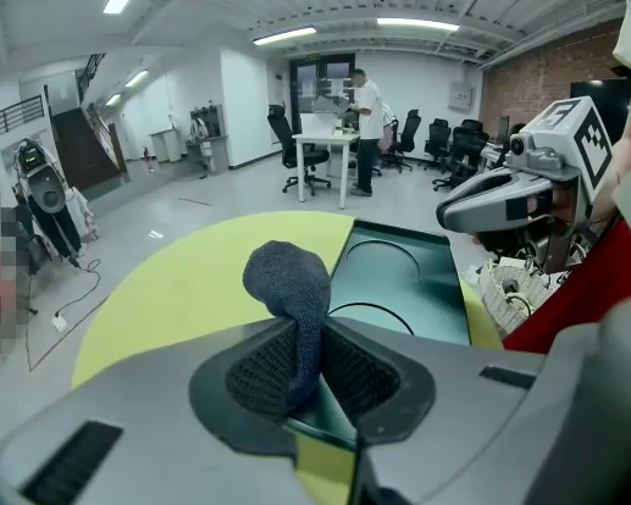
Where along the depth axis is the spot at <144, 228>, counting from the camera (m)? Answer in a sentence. From where the picture was taken, the spot at <144, 228> is about 1.665m away.
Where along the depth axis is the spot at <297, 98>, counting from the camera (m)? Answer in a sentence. From where the picture was taken, the spot at <297, 98> is about 4.251m away.
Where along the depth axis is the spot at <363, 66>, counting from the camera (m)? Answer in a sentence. From where the picture was taken, the spot at <363, 66> is about 3.211m away.
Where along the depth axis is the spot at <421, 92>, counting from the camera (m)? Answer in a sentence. From where the picture was taken, the spot at <421, 92> is about 3.159m away.
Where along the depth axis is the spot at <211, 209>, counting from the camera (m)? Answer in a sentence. From where the picture was taken, the spot at <211, 209> is about 2.010m away.
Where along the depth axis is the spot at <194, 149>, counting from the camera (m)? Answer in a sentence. From where the picture was taken, the spot at <194, 149> is about 3.004m away.
